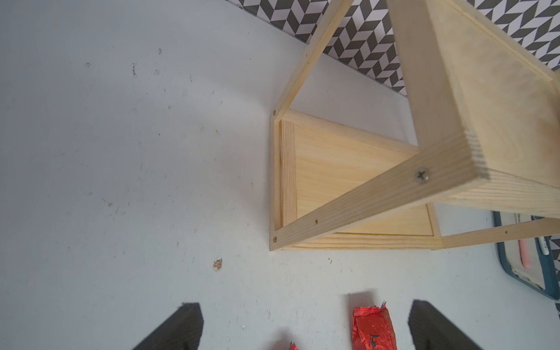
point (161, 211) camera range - 24.5 centimeters
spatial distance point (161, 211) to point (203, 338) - 12.5 centimeters
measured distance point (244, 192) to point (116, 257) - 13.7 centimeters
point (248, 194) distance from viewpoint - 28.7 centimeters
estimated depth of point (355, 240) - 29.9 centimeters
